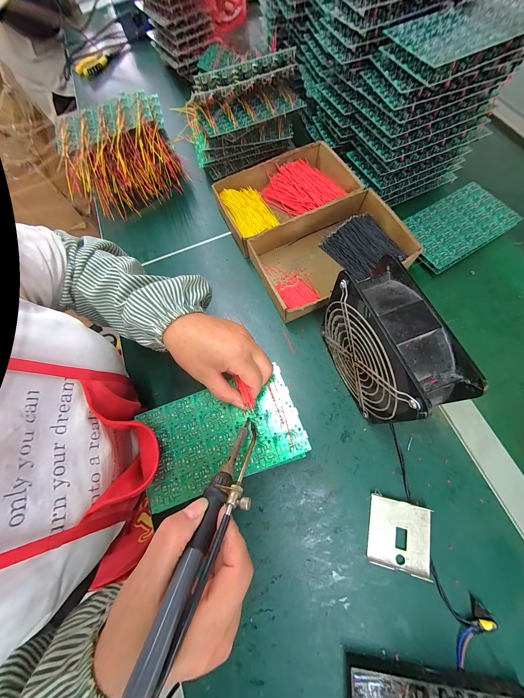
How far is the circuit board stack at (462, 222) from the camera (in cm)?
40.1
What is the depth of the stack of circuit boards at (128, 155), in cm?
45.9
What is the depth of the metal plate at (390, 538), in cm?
27.4
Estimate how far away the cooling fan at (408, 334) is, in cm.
27.6
